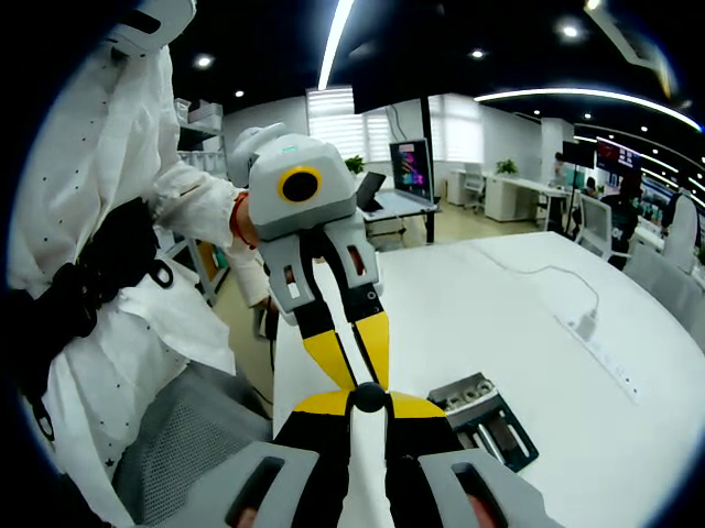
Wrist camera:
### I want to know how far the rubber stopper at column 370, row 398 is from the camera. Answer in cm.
11.1 cm

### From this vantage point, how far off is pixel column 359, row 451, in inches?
8.9 in

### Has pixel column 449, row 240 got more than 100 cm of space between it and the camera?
yes

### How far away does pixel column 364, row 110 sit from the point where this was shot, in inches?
33.9 in

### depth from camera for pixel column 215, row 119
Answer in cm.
179.4 cm

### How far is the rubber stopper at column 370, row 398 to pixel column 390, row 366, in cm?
24.8 cm

